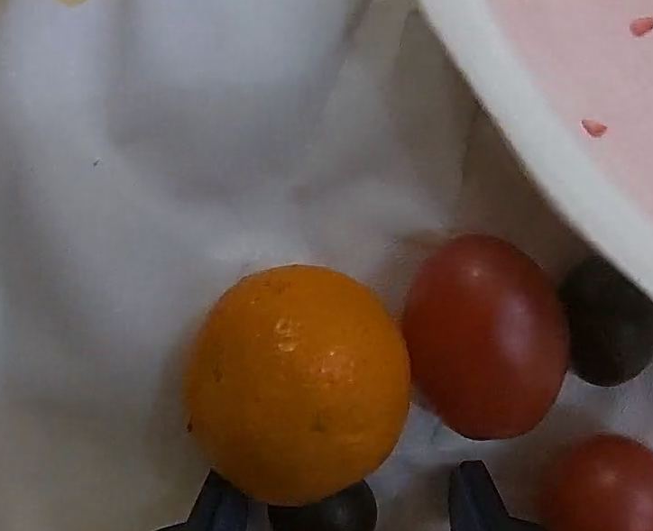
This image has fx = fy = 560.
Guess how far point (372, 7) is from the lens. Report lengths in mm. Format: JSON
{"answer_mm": 113}

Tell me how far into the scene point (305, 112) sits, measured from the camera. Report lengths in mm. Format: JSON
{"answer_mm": 115}

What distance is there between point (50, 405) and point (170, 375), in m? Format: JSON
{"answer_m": 0.033}

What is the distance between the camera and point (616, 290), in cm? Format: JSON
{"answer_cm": 9.7}

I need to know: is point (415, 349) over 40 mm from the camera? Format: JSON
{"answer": true}

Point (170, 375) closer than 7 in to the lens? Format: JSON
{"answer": true}

